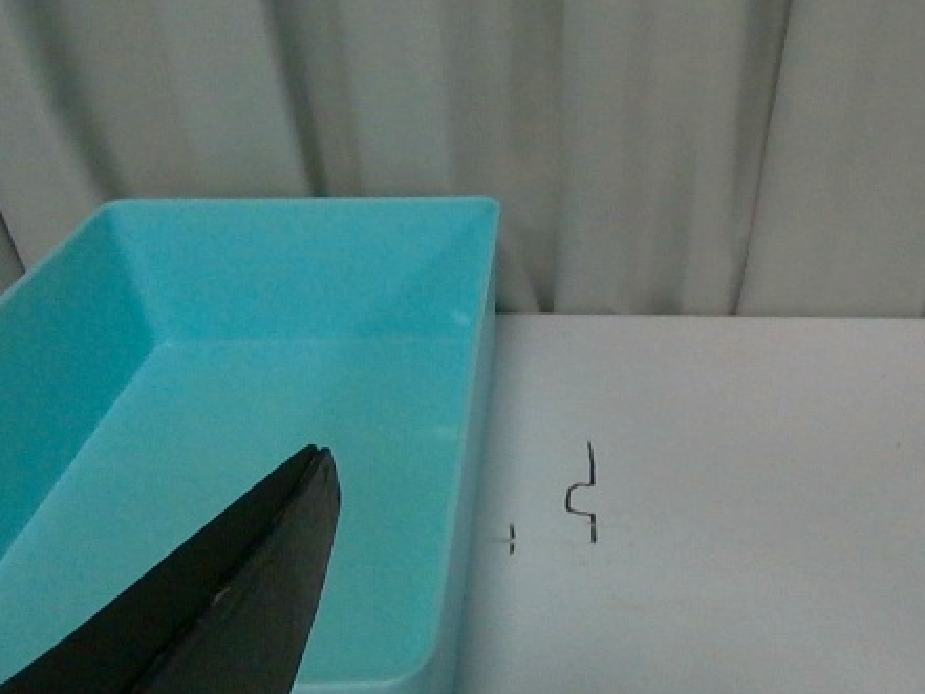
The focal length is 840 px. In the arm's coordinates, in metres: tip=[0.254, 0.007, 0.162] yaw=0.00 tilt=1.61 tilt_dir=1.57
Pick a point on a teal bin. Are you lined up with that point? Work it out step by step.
Teal bin: pixel (296, 208)
Going straight down, the gripper lands: below the picture
Offset right in the picture ≈ -0.179 m
Offset up in the picture ≈ 0.386 m
Picture right, in the arm's axes = (cos(yaw), sin(yaw)) = (cos(0.00), sin(0.00)) = (1.000, 0.000)
Picture up, in the arm's axes = (-sin(yaw), cos(yaw)) = (0.000, 1.000)
Move = offset right × picture right + offset up × picture up = -0.179 × (1.000, 0.000) + 0.386 × (0.000, 1.000) = (-0.179, 0.386) m
Target = tip + move = (0.254, 0.007) + (-0.179, 0.386) = (0.075, 0.393) m
Length of the move = √((-0.179)² + 0.386²) = 0.425 m
Lined up (within 0.02 m)? 0.425 ≥ 0.02, so no
